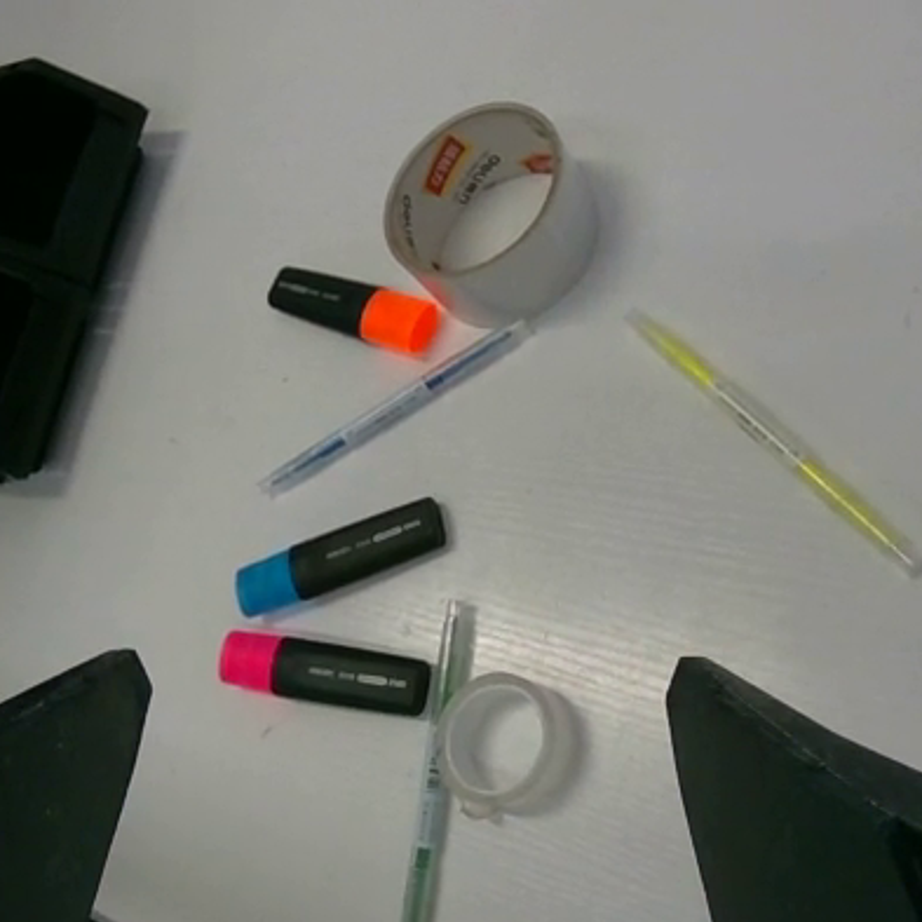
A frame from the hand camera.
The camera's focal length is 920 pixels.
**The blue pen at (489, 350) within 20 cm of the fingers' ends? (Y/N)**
N

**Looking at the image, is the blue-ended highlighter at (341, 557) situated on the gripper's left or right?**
left

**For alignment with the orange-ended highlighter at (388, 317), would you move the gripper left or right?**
left

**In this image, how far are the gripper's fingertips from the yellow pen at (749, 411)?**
24.7 cm

